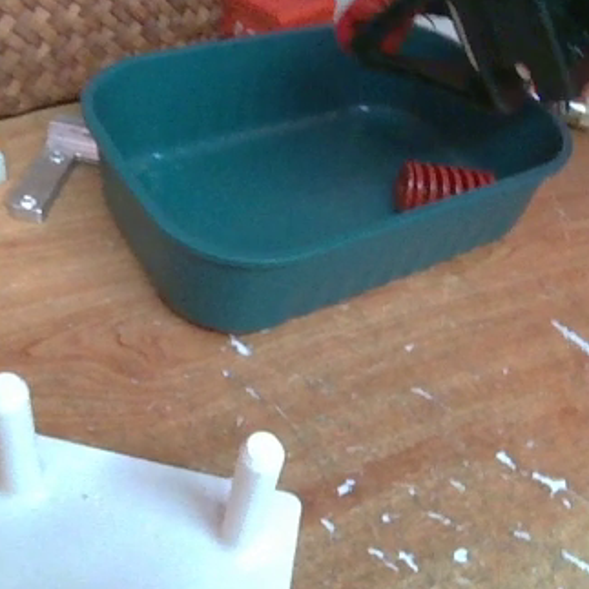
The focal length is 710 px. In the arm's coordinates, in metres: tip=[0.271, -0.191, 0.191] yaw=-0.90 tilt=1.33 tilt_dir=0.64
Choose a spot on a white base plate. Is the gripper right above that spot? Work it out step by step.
White base plate: at (110, 562)
Going straight down, the gripper lands: below the picture
Error right in the picture ~ -0.029 m
Error up in the picture ~ 0.058 m
Picture right, in the arm's axes = (cos(yaw), sin(yaw)) = (cos(-0.90), sin(-0.90)) = (0.622, -0.783)
Picture up, in the arm's axes = (-sin(yaw), cos(yaw)) = (0.783, 0.622)
Move = error right * picture right + error up * picture up = -0.029 * (0.622, -0.783) + 0.058 * (0.783, 0.622) = (0.027, 0.059) m
New position = tip + move = (0.271, -0.191) + (0.027, 0.059) = (0.298, -0.132) m
Length of the move = sqrt(0.027**2 + 0.059**2) = 0.065 m
Lined up (within 0.02 m)? 0.065 >= 0.02, so no
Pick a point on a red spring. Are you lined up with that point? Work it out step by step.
Red spring: at (425, 181)
Going straight down, the gripper lands: below the picture
Error right in the picture ~ 0.107 m
Error up in the picture ~ 0.267 m
Picture right, in the arm's axes = (cos(yaw), sin(yaw)) = (cos(-0.90), sin(-0.90)) = (0.622, -0.783)
Picture up, in the arm's axes = (-sin(yaw), cos(yaw)) = (0.783, 0.622)
Move = error right * picture right + error up * picture up = 0.107 * (0.622, -0.783) + 0.267 * (0.783, 0.622) = (0.276, 0.082) m
New position = tip + move = (0.271, -0.191) + (0.276, 0.082) = (0.547, -0.109) m
Length of the move = sqrt(0.276**2 + 0.082**2) = 0.288 m
Lined up (within 0.02 m)? 0.288 >= 0.02, so no
